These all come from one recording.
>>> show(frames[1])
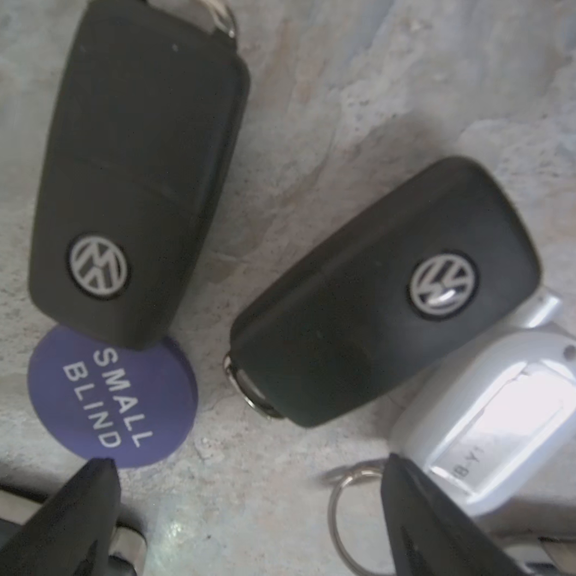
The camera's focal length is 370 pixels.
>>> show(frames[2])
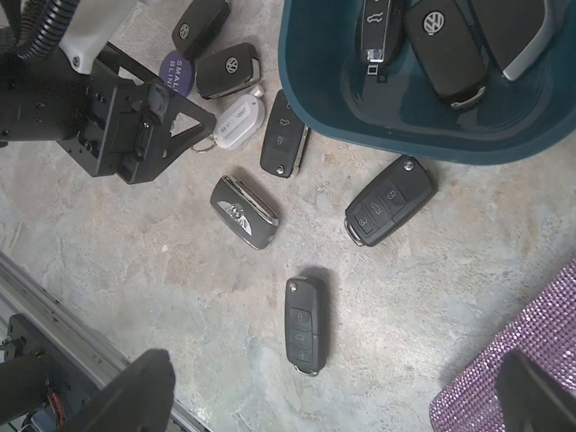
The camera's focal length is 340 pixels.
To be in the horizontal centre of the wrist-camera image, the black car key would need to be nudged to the left.
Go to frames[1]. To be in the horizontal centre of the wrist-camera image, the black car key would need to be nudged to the right.
